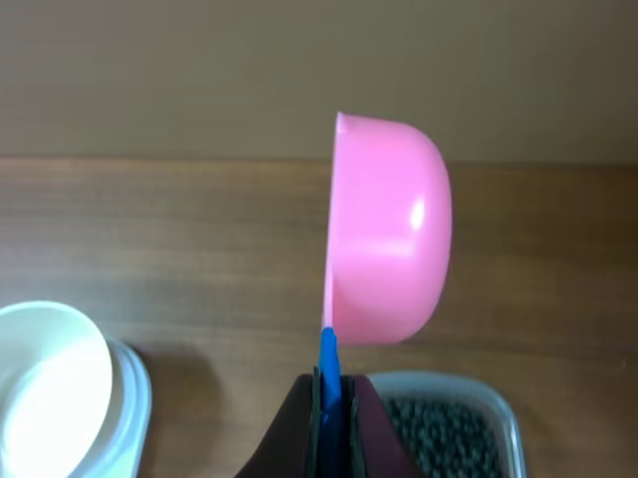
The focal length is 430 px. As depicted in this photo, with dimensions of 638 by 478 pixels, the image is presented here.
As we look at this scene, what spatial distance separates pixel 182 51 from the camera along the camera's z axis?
1.443ft

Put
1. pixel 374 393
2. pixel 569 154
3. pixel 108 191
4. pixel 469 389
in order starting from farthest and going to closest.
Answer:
1. pixel 108 191
2. pixel 569 154
3. pixel 469 389
4. pixel 374 393

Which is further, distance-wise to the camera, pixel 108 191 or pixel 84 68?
pixel 108 191

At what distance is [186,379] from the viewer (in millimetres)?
451

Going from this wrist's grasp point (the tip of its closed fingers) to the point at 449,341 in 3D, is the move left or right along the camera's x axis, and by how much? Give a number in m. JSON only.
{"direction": "right", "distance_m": 0.136}

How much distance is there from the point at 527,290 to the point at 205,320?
1.184 ft

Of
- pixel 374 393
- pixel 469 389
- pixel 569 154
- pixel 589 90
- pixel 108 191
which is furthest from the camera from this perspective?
pixel 108 191

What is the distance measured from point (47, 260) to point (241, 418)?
311 mm

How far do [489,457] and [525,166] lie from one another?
36.9 centimetres

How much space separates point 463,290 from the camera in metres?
0.480

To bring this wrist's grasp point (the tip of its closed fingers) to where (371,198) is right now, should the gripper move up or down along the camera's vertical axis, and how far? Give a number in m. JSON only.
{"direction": "up", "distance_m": 0.045}

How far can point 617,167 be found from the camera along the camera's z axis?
0.547 metres

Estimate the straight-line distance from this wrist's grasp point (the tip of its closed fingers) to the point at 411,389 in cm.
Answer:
30.3

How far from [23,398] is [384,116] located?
0.469 m

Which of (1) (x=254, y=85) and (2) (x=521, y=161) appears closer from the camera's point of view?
(1) (x=254, y=85)

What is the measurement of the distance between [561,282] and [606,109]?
0.655 feet

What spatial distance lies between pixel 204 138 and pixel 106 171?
0.149 m

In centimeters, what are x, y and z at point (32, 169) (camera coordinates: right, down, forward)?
(-39.4, -9.6, 60.3)

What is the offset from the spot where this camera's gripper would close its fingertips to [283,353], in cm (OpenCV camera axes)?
(-4.0, 8.7, 36.2)

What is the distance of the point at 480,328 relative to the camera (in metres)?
0.457

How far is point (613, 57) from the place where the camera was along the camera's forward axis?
0.408 meters

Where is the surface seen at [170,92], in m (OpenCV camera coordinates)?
(-0.167, -0.166, 0.490)

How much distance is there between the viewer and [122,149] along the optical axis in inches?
23.15

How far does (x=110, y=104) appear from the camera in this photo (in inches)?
20.23

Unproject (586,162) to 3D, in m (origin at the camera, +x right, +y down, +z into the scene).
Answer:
(0.350, -0.100, 0.546)

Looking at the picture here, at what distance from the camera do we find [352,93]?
0.474 m

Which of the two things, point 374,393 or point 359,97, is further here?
point 359,97
